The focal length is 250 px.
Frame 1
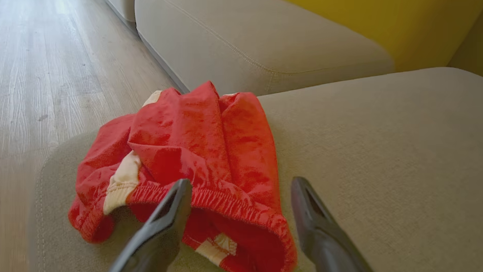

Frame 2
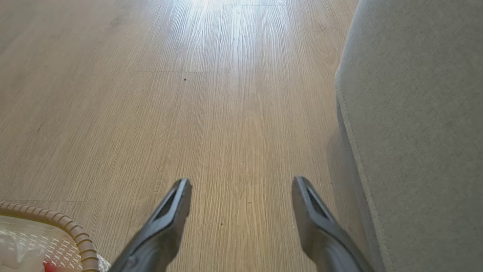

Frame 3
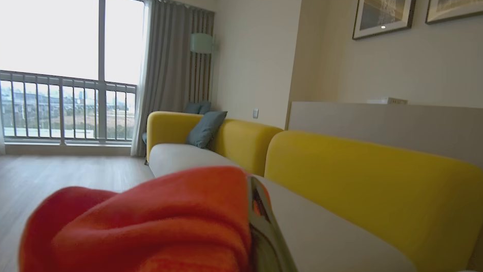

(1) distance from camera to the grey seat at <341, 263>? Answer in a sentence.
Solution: The depth is 736 mm.
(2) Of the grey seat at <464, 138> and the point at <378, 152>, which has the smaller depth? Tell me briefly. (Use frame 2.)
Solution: The grey seat at <464, 138>.
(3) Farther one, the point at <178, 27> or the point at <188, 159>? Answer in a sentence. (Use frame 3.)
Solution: The point at <178, 27> is more distant.
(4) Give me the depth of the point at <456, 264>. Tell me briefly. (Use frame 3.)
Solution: About 791 mm.
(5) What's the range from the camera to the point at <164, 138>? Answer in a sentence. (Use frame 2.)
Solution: The point at <164, 138> sits about 444 mm away.
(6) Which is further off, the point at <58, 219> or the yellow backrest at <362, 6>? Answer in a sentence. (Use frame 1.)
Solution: The yellow backrest at <362, 6>, it's more distant.
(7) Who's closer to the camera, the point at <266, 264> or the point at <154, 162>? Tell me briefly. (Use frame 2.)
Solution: Should be the point at <266, 264>.
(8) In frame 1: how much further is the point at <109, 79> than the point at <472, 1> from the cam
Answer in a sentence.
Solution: The point at <109, 79> is 338 mm farther back.
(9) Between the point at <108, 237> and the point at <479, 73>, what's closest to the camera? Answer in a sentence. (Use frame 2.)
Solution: The point at <479, 73> is in front.
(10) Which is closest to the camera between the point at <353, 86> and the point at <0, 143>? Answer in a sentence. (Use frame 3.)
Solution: That would be the point at <353, 86>.
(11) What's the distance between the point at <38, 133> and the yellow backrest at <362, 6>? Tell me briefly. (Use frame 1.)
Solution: Close to 1172 mm.
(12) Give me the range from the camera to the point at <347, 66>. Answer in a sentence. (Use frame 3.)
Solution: The point at <347, 66> sits about 1829 mm away.
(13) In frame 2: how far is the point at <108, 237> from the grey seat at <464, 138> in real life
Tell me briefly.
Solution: About 397 mm, straight-line.
